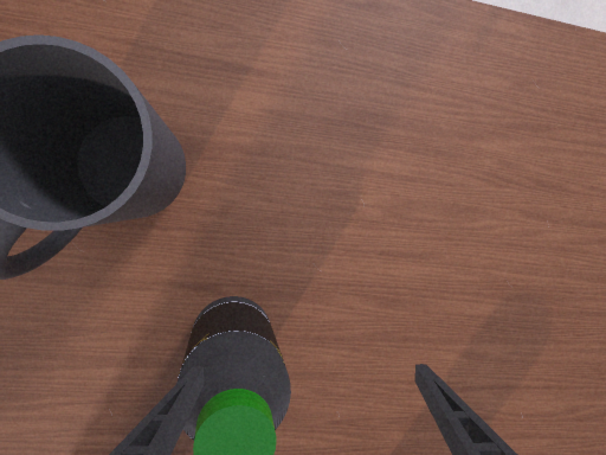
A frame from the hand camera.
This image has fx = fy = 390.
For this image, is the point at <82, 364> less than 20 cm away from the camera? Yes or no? No
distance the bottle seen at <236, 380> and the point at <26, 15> 23.9 cm
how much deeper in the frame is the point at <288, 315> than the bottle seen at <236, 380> 10.8 cm
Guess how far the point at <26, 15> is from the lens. 22.6 cm
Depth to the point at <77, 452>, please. 24.6 cm
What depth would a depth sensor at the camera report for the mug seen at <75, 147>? 22.5 cm
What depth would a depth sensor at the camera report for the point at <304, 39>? 25.7 cm
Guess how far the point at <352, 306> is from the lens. 27.5 cm
